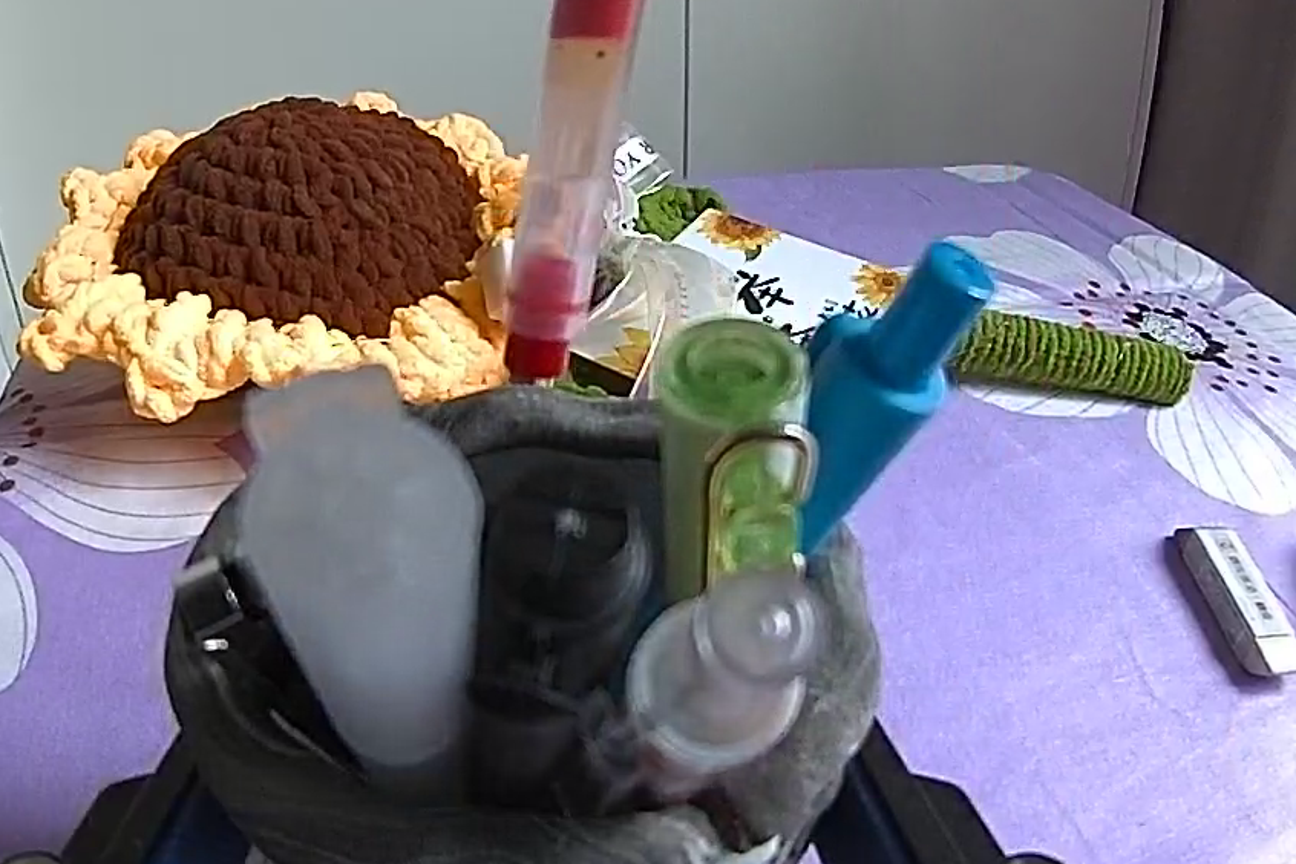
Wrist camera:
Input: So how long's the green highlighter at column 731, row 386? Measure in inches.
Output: 0.6 inches.
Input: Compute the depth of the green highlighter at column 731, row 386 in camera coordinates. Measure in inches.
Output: 2.3 inches.
